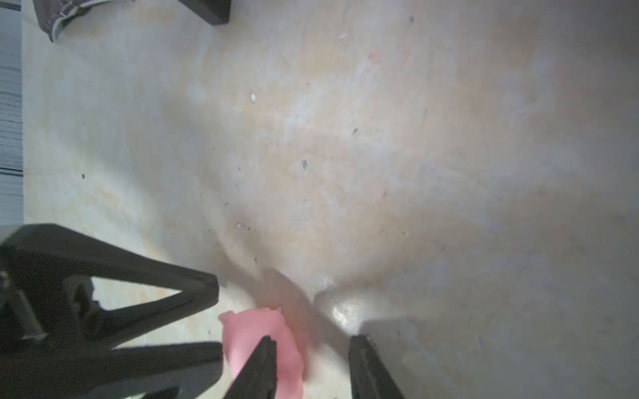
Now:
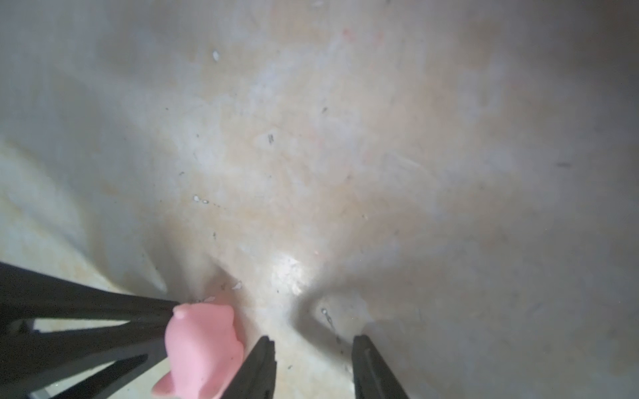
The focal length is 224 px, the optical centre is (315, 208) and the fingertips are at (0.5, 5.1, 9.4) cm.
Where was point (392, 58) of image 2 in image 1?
[422, 71]
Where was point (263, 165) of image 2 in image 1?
[298, 190]
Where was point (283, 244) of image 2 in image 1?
[321, 266]
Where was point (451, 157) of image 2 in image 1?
[499, 162]
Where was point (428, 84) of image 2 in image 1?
[463, 90]
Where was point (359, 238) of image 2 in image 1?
[401, 256]
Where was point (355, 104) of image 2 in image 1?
[386, 121]
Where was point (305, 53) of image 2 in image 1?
[333, 81]
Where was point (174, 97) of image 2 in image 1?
[219, 137]
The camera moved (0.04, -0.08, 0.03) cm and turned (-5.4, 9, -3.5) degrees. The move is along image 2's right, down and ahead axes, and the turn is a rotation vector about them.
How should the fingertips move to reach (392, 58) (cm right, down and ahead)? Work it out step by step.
Same point in image 1: (422, 71)
Lens distortion: small
Without the rotation = (422, 71) rotated by (5.4, -9, 3.5) degrees = (395, 56)
Disparity in x = 395 - 392 = 3 px, too small to triangulate
Depth ~ 7.7 cm
Right of the camera ~ 2.7 cm
Down from the camera ~ -4.9 cm
Offset = (right, down, depth) - fingertips = (2.7, -4.9, 7.7) - (0.5, 5.1, 9.4) = (2.2, -10.0, -1.7) cm
If I closed now, would that point be between the fingertips? no
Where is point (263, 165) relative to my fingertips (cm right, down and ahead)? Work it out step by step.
Same point in image 1: (298, 190)
Lens distortion: small
Without the rotation = (298, 190) rotated by (5.4, -9, 3.5) degrees = (263, 166)
Disparity in y = 166 - 165 = 1 px, too small to triangulate
Depth ~ 10.0 cm
Right of the camera = (x - centre x) * depth / focal length = (263 - 315) * 10.0 / 224 = -2.3 cm
Down from the camera = (y - centre y) * depth / focal length = (165 - 208) * 10.0 / 224 = -1.9 cm
Offset = (right, down, depth) - fingertips = (-2.3, -1.9, 10.0) - (0.5, 5.1, 9.4) = (-2.8, -7.0, 0.6) cm
If I closed now, would that point be between the fingertips? no
